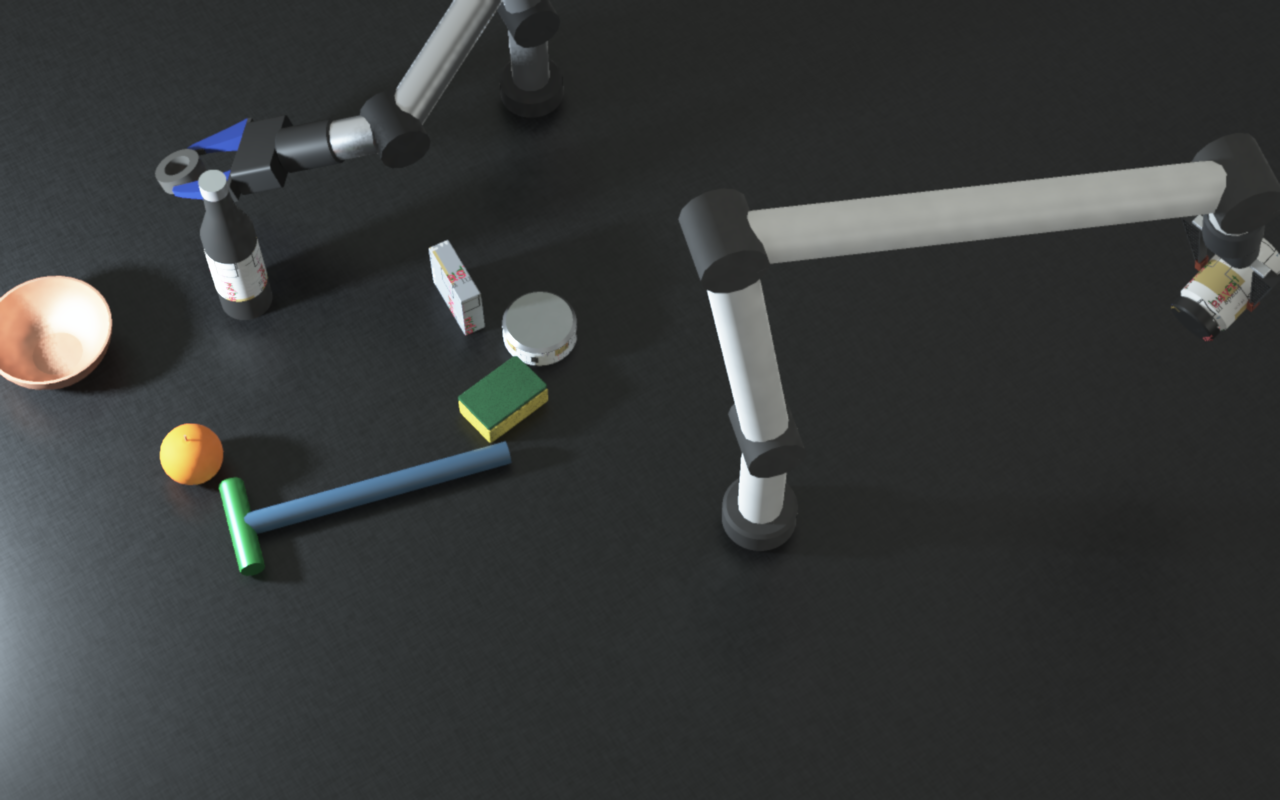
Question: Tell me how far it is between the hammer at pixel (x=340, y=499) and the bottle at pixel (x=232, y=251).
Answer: 0.30m

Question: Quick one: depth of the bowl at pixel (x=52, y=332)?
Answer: 2.47m

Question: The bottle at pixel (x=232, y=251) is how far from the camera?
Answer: 2.37m

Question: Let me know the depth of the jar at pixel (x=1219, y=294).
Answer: 2.17m

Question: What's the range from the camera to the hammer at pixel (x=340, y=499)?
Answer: 2.34m

